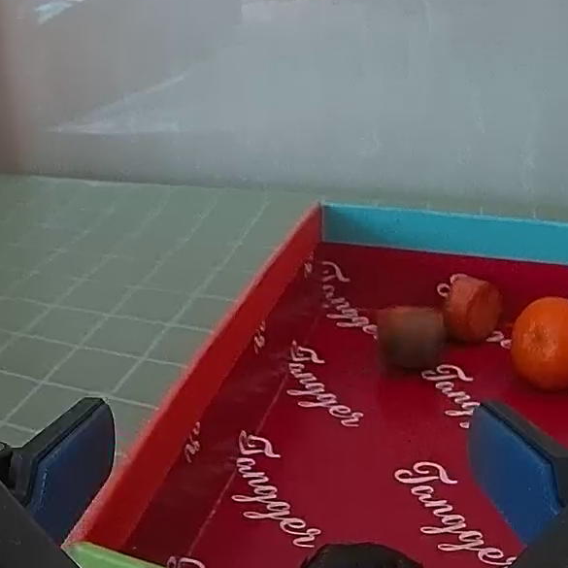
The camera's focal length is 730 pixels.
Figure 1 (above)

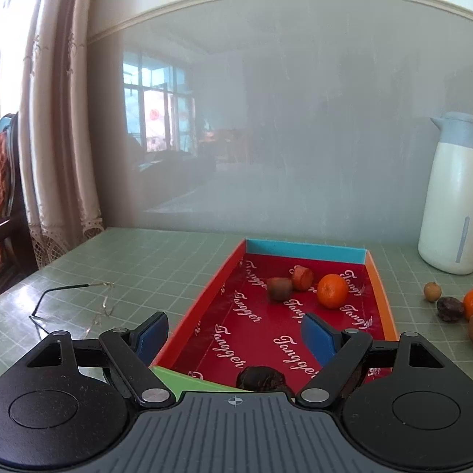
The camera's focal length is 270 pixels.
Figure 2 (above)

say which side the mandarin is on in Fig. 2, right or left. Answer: Right
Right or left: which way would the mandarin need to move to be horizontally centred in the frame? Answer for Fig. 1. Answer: Left
